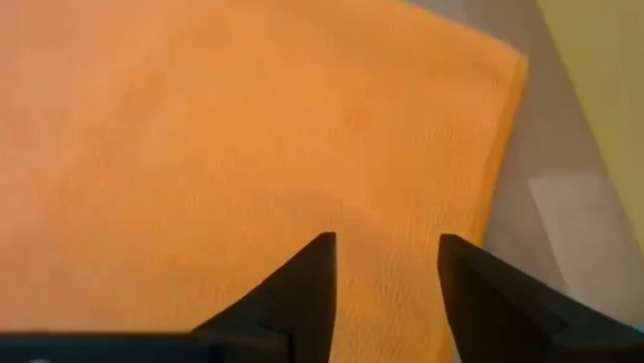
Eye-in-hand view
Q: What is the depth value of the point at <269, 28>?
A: roughly 185 millimeters
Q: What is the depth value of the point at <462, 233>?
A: roughly 158 millimeters
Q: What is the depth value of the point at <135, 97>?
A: roughly 166 millimeters
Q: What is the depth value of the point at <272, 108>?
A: roughly 170 millimeters
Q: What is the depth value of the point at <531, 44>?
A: roughly 206 millimeters
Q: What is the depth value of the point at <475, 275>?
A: roughly 79 millimeters
